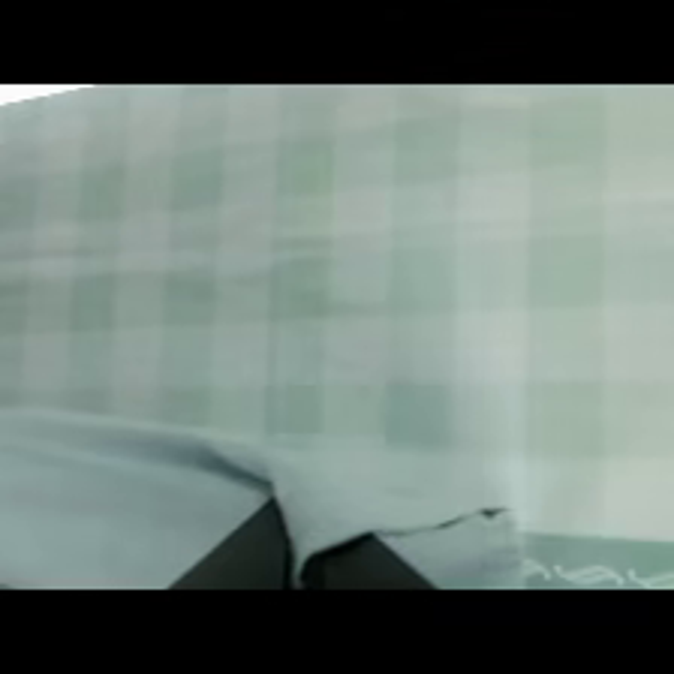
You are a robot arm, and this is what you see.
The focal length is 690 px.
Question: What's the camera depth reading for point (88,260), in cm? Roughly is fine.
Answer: 50

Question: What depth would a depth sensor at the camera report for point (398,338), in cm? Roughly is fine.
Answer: 42

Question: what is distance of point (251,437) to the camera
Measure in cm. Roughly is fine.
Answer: 44

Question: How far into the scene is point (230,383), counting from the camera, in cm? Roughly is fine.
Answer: 45

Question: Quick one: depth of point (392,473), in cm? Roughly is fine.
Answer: 41

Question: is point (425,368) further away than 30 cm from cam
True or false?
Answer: true

